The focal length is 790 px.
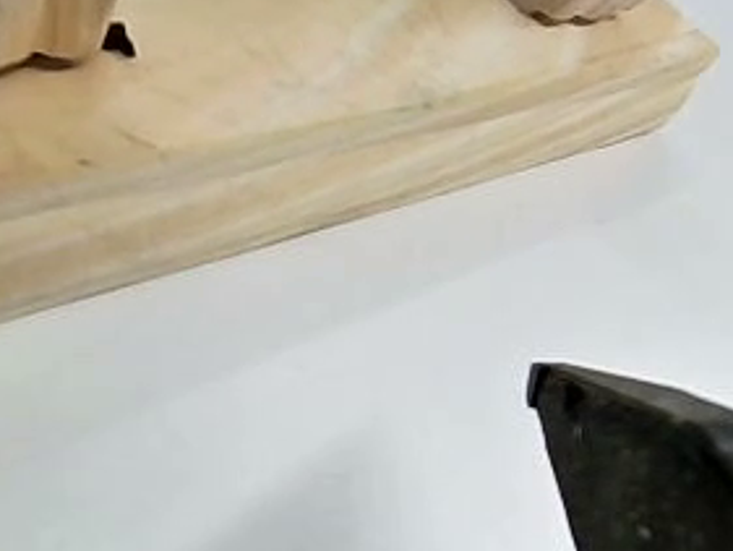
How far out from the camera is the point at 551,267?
17.5cm

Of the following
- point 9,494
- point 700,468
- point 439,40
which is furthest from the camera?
point 439,40

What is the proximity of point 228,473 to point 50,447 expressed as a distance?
0.082 ft

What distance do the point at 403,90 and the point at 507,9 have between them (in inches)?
2.26

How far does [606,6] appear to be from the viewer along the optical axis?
0.204 m

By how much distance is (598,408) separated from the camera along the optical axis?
0.298 feet

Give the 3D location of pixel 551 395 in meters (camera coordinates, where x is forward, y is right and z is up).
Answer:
(0.105, 0.024, -0.016)

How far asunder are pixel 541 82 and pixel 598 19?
0.046m

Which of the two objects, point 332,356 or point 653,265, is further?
point 653,265

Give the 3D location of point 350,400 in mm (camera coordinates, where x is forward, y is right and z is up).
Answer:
(129, -3, -21)

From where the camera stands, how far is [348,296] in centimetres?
14.3

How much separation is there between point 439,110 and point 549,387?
67mm

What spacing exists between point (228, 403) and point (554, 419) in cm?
4.7

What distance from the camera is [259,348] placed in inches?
5.01

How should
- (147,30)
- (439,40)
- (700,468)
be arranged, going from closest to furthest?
(700,468), (147,30), (439,40)

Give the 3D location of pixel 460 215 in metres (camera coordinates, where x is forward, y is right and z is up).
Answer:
(0.174, 0.020, 0.013)

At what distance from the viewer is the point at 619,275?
0.184m

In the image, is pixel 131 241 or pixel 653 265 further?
pixel 653 265

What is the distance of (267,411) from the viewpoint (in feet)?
0.395

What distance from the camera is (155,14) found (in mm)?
130

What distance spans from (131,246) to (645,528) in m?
0.080

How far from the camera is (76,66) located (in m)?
0.114

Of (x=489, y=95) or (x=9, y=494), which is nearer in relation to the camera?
(x=9, y=494)
